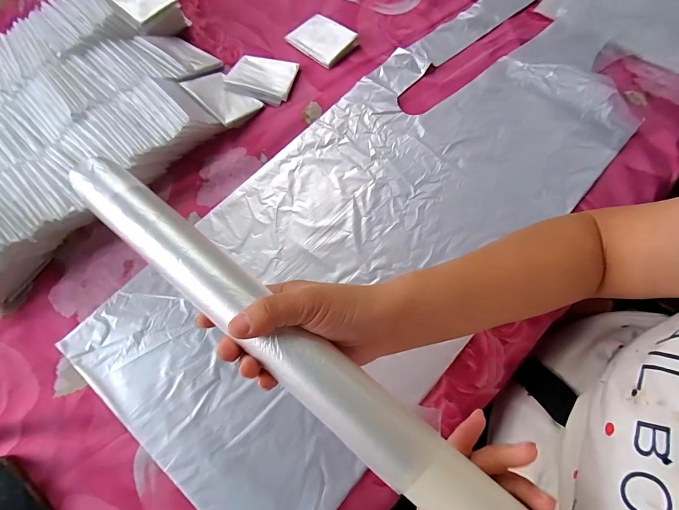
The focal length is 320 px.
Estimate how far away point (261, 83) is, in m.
0.425
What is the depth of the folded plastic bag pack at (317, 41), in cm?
44.9
